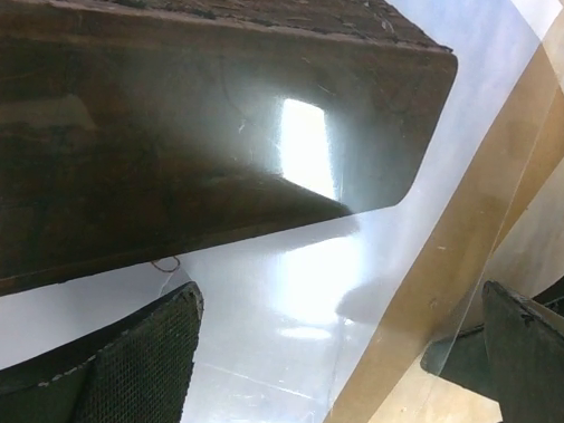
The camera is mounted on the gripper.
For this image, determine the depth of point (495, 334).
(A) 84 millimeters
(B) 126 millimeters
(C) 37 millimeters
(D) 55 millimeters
B
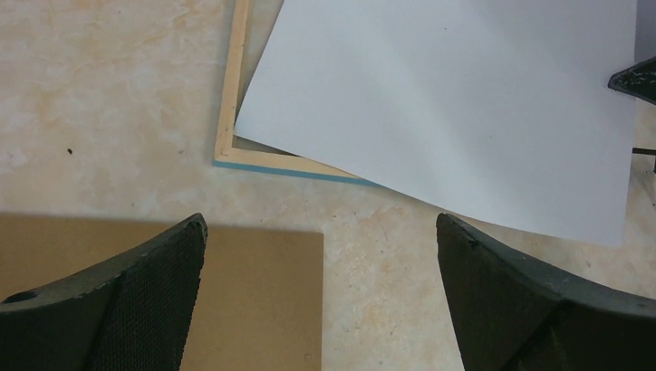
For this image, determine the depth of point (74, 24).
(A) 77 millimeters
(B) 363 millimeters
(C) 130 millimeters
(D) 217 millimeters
B
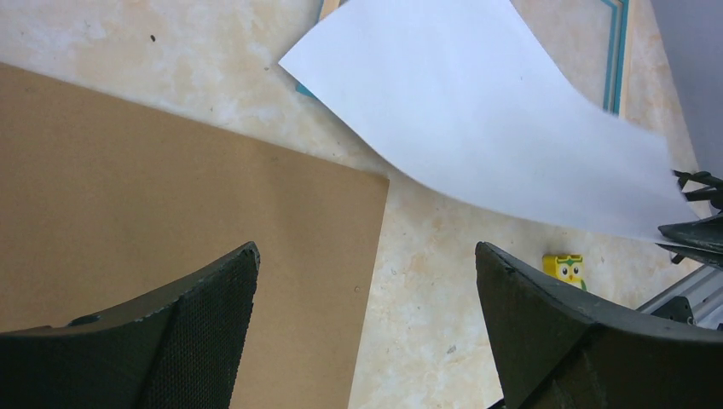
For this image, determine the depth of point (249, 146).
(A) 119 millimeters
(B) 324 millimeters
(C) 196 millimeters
B
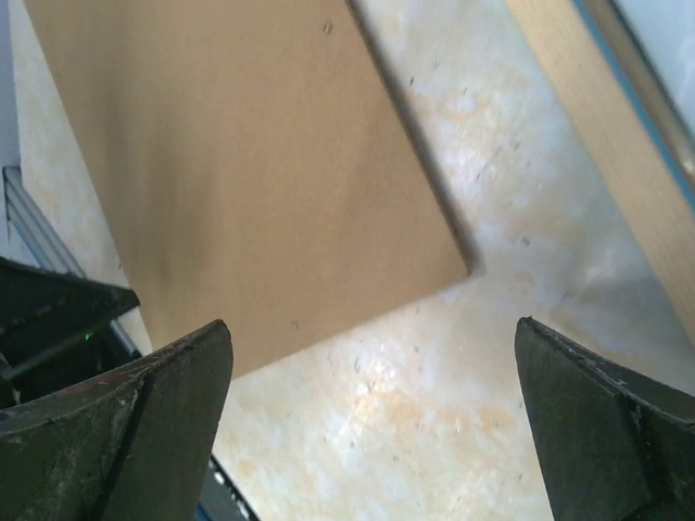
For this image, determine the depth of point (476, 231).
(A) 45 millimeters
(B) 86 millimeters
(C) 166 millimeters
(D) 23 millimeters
C
